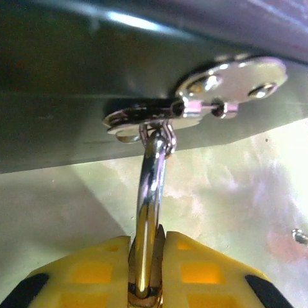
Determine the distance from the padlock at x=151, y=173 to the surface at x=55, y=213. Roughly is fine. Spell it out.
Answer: Five centimetres
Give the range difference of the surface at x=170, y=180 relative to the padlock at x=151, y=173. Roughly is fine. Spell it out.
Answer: Six centimetres
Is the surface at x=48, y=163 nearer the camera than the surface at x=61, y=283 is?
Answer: No
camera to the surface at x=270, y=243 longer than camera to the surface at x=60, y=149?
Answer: Yes
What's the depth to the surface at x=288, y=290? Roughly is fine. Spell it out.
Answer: Seventeen centimetres
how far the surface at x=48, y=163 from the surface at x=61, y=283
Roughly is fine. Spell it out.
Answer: Four centimetres
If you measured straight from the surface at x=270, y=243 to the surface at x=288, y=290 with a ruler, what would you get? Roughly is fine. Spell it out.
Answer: Three centimetres
